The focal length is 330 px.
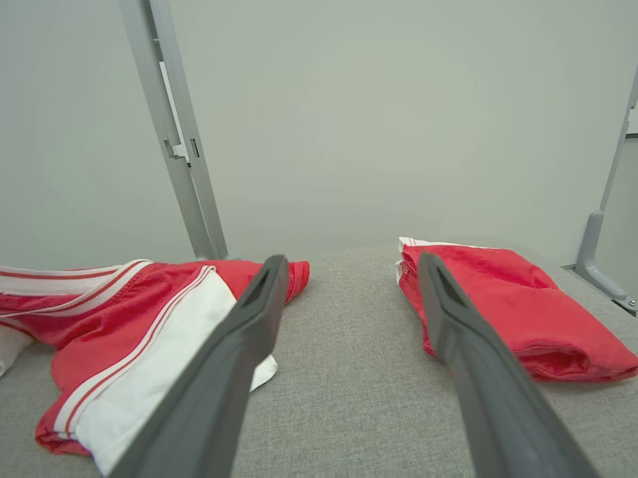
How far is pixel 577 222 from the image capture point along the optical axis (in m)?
0.820

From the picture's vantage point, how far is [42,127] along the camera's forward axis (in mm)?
634

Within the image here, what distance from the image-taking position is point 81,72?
0.602 meters

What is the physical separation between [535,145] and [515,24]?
260 mm

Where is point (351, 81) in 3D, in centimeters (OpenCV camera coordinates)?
(6.3, -30.6, 63.3)

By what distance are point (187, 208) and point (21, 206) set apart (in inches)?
13.05

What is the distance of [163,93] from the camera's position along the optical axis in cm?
63.0

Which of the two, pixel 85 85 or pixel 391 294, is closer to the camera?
pixel 391 294

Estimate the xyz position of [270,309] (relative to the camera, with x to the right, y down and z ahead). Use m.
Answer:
(-0.013, 0.019, 0.090)

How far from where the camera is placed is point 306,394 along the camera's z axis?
248 mm

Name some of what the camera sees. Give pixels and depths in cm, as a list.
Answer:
- garment [115, 325]: 29.4 cm

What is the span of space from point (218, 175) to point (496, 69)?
2.017ft

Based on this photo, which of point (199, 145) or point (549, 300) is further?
point (199, 145)

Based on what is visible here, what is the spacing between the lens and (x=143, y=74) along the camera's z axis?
0.613 metres

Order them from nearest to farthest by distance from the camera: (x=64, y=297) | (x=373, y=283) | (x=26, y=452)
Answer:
(x=26, y=452), (x=64, y=297), (x=373, y=283)

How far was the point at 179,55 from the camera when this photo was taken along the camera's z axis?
59.7cm

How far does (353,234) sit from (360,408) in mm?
552

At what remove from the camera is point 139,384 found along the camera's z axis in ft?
0.741
